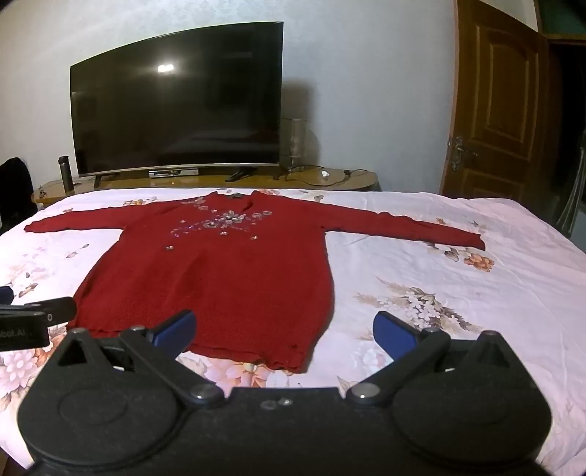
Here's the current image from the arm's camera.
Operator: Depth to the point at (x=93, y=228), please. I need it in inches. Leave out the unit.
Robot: 20.8
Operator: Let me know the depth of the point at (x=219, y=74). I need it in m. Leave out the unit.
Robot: 0.948
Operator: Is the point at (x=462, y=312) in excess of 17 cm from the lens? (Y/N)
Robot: Y.
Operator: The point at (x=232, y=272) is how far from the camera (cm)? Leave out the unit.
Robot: 38.0
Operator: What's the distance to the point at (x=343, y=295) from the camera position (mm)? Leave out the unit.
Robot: 351
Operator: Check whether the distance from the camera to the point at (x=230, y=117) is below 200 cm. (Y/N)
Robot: Y.
